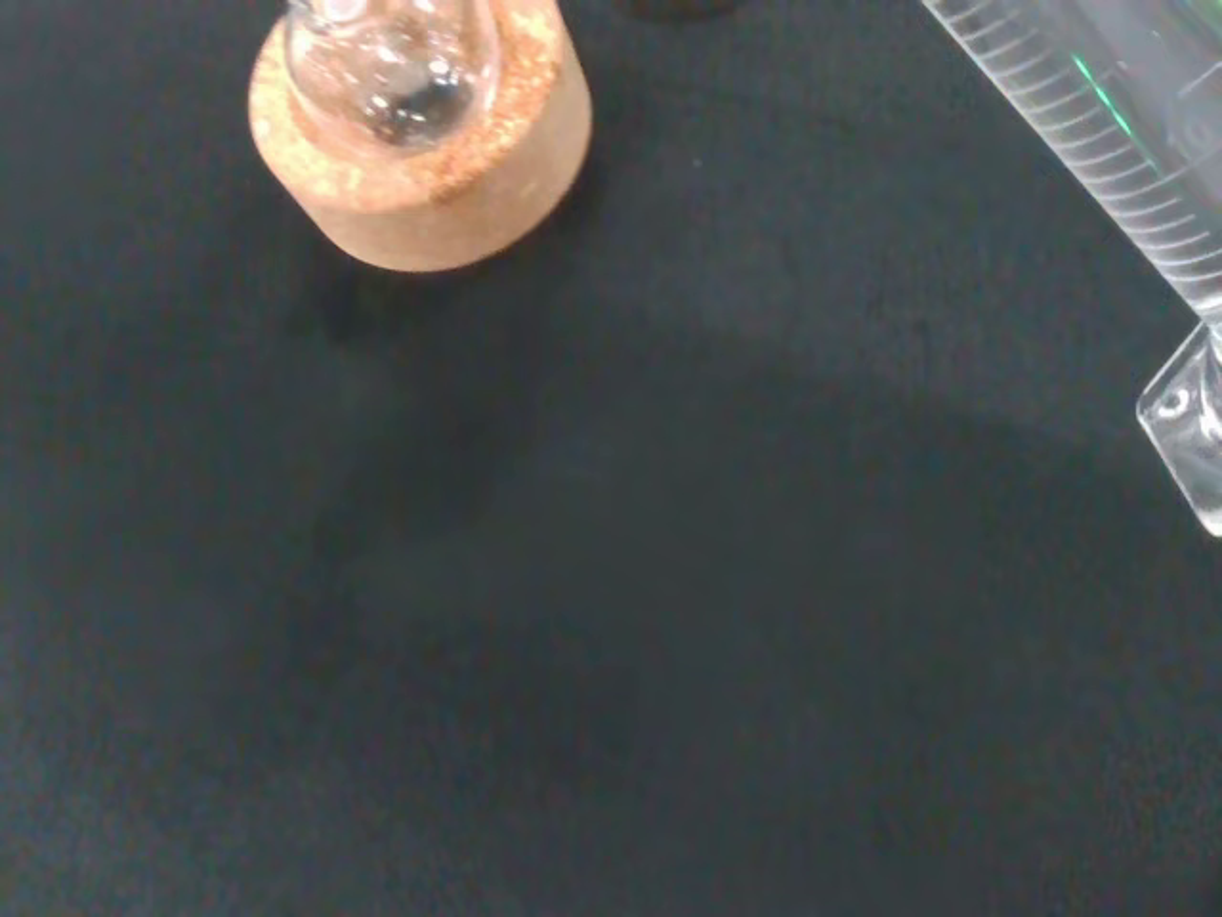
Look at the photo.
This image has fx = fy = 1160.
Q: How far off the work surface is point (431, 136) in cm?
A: Its height is 3.2 cm.
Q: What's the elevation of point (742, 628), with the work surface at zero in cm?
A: Its height is 0.0 cm.
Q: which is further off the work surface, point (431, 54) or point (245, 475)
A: Point (431, 54) is higher.
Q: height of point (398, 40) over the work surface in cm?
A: It's 4.5 cm up.
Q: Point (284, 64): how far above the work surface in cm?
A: It's 3.7 cm up.
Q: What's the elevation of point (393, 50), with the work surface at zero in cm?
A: It's 4.5 cm up.
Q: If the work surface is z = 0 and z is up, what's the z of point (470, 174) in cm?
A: Its height is 2.9 cm.
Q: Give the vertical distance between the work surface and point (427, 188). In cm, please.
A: Its height is 2.9 cm.
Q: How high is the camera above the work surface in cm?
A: The camera is at 24.0 cm.
